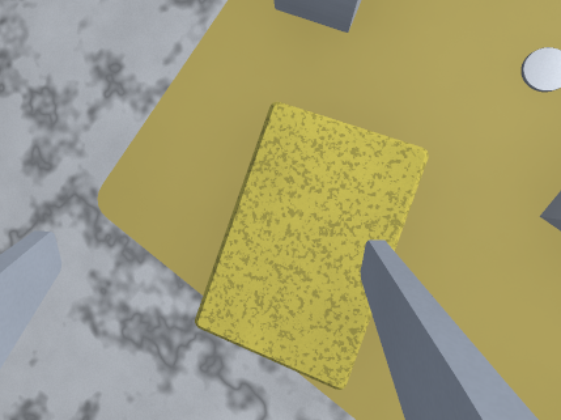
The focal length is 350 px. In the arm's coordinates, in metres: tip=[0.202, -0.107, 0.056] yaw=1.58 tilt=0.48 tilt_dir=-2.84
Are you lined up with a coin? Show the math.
Coin: at (547, 70)
Spot straight below the gripper: (248, 224)
Error right in the image ≈ 0.129 m
Error up in the image ≈ 0.072 m
Image right, in the arm's axes = (cos(yaw), sin(yaw)) = (cos(1.58), sin(1.58)) = (-0.009, 1.000)
Image up, in the arm's axes = (-sin(yaw), cos(yaw)) = (-1.000, -0.009)
Move = error right × image right + error up × image up = 0.129 × (-0.009, 1.000) + 0.072 × (-1.000, -0.009) = (-0.073, 0.128) m
New position = tip + move = (0.202, -0.107) + (-0.073, 0.128) = (0.129, 0.021) m
Distance to move = √((-0.073)² + 0.128²) = 0.147 m
Lined up (within 0.02 m)? 0.147 ≥ 0.02, so no
